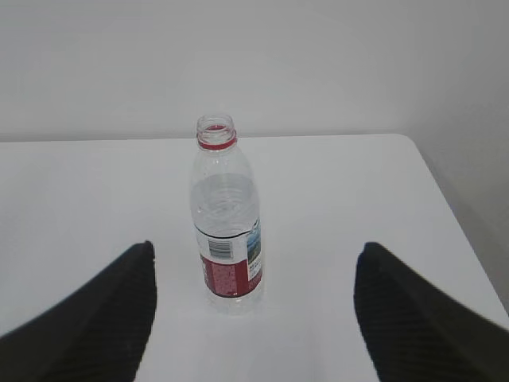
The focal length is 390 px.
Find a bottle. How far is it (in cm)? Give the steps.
Pixel: (225, 203)
Edge pixels: (191, 216), (258, 211)
Size in pixels = √((258 − 191)² + (216 − 211)²) = 67 px
Physical size ≈ 6.0 cm
Depth = focal length × physical size ÷ size in pixels = 390 × 6.0 ÷ 67 = 34.9 cm
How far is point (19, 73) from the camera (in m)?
0.647
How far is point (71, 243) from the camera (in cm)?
51.4
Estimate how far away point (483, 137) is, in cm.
71.8
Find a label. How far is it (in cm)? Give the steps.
Pixel: (231, 259)
Edge pixels: (202, 264), (261, 256)
Size in pixels = √((261 − 202)² + (264 − 256)²) = 60 px
Physical size ≈ 5.9 cm
Depth = focal length × physical size ÷ size in pixels = 390 × 5.9 ÷ 60 = 38.4 cm
